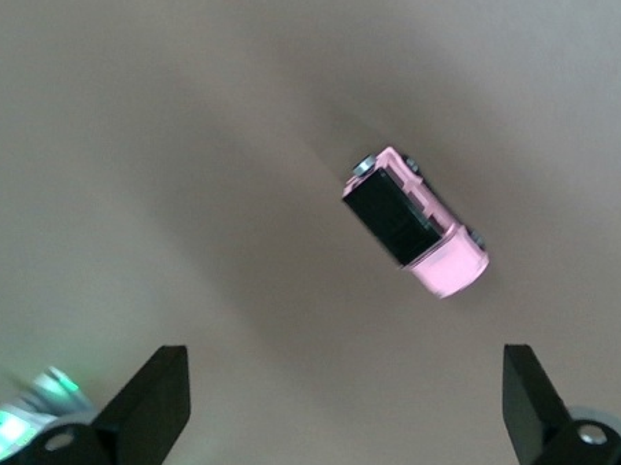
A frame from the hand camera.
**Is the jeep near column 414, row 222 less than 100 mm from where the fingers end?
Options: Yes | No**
No

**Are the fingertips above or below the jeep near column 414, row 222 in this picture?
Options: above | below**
below

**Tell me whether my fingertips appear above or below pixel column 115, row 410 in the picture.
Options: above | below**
above

